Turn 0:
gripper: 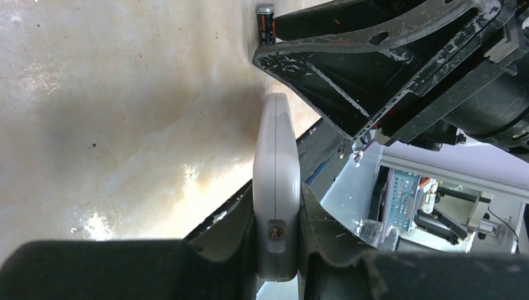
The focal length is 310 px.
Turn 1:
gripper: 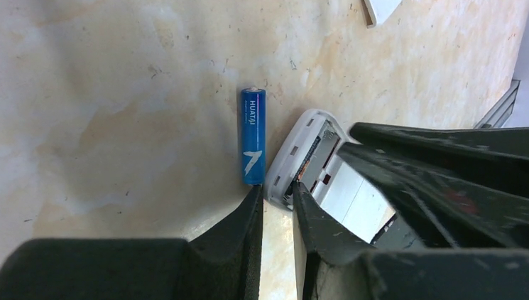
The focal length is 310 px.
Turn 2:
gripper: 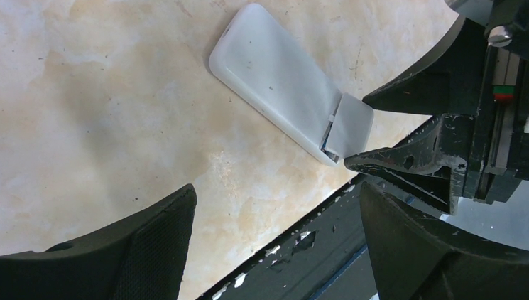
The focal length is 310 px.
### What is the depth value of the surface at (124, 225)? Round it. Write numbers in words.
nine centimetres

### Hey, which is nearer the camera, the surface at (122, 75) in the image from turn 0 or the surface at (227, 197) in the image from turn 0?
the surface at (122, 75) in the image from turn 0

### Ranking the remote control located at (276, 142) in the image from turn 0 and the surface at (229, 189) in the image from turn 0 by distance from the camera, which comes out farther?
the surface at (229, 189) in the image from turn 0

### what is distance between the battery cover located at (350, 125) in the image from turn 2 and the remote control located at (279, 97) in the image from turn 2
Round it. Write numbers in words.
seven centimetres

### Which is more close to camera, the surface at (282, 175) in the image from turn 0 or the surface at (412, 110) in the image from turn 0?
the surface at (282, 175) in the image from turn 0

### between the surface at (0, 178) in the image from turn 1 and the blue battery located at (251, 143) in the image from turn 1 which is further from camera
the blue battery located at (251, 143) in the image from turn 1

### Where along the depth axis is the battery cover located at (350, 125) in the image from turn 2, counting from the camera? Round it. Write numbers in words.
twenty-four centimetres

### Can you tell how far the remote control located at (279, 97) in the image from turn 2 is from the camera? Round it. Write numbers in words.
twenty-one centimetres

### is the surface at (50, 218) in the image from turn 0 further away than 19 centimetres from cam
nope

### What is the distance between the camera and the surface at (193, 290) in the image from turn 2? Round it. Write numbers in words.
twenty centimetres

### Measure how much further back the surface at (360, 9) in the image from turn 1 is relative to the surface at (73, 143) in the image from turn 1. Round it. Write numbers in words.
eight centimetres

